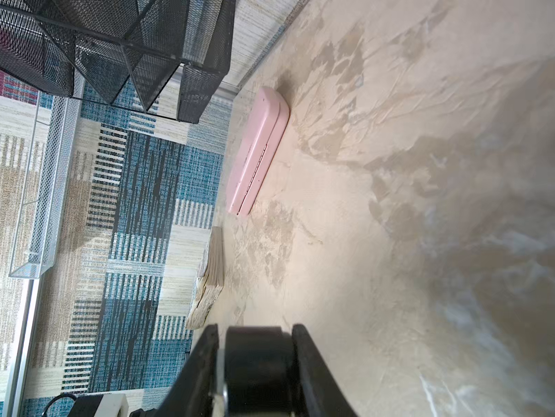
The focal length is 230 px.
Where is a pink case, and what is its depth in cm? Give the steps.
Position in the image: (258, 151)
Edges: (235, 214), (277, 91)
Span in the image = sqrt((277 - 235)^2 + (214 - 91)^2) = 130 px
True span ≈ 16.3 cm
Depth = focal length * true span / span in the image = 230 * 16.3 / 130 = 28.8 cm
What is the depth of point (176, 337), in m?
0.704
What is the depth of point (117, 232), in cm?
62.1
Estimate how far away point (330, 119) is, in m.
0.196
